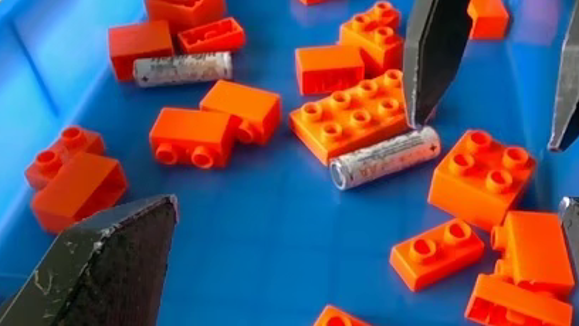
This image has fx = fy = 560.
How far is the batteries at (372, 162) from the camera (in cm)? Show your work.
Actual size ~ 4.8 cm
Edge pixels: (333, 176), (439, 139)
Size in the image = sqrt((439 - 333)**2 + (176 - 139)**2) = 112 px
Distance = focal length * actual size / size in the image = 560 * 4.8 / 112 = 24.0 cm
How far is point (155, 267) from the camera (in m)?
0.09
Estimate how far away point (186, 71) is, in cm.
26.6
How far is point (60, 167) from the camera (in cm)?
21.9
